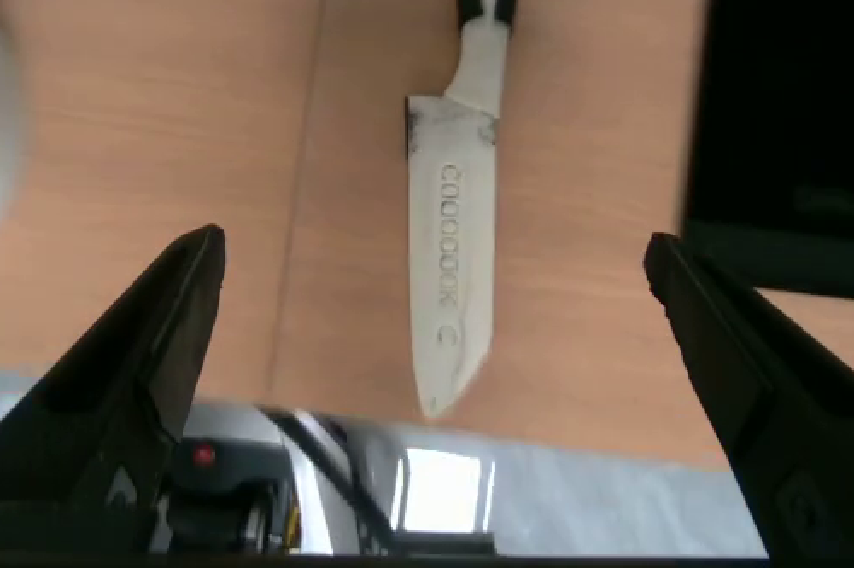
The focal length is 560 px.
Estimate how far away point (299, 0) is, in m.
0.301
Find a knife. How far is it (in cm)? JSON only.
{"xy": [453, 118], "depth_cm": 28.2}
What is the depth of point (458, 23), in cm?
28.8
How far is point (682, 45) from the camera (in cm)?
29.3
